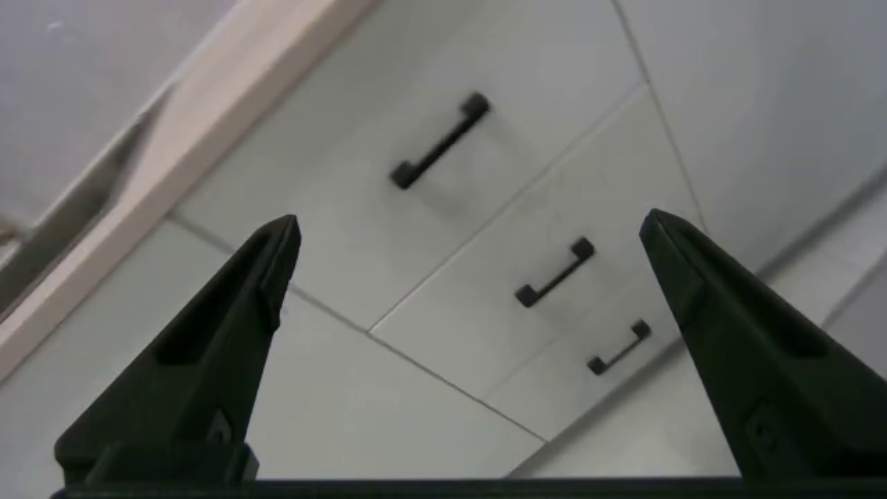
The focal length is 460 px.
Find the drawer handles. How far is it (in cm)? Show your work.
Pixel: (444, 144)
Endpoints: (395, 183), (485, 97)
Apparent size = √((485 - 395)² + (183 - 97)²) = 124 px
Real size ≈ 10.1 cm
Distance from the camera = focal length × real size / apparent size = 460 × 10.1 / 124 = 37.5 cm
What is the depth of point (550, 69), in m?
0.378
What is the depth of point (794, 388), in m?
0.073
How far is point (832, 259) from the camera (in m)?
0.708
